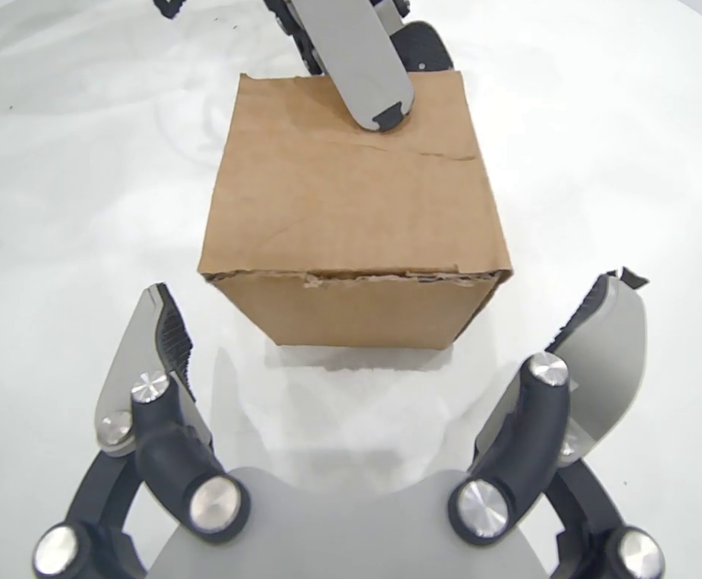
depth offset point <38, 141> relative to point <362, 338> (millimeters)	83
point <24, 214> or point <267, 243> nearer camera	point <267, 243>
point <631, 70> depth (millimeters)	228
